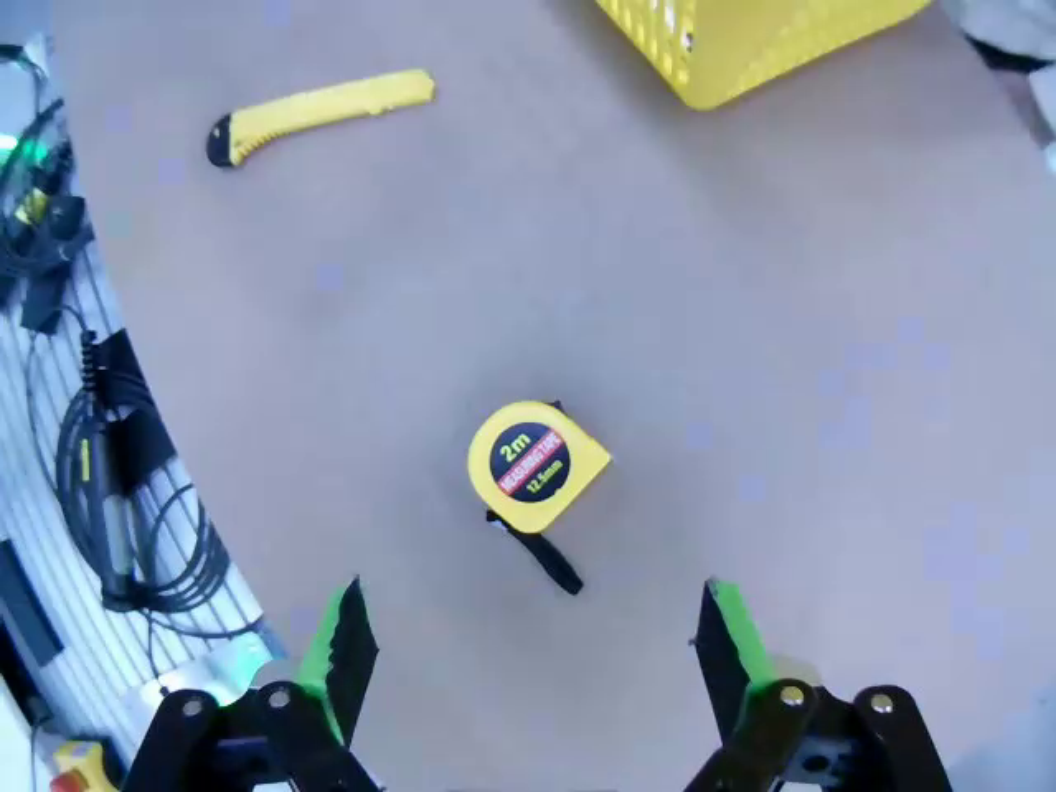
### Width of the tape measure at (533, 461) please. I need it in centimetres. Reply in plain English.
The tape measure at (533, 461) measures 5.6 centimeters across.

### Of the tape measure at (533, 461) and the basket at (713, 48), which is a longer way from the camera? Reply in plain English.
In terms of distance to the camera, between the tape measure at (533, 461) and the basket at (713, 48) the larger belongs to the tape measure.

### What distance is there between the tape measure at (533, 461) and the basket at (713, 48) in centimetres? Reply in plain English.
The vector from the tape measure at (533, 461) to the basket at (713, 48) has a length of 20.5 centimeters.

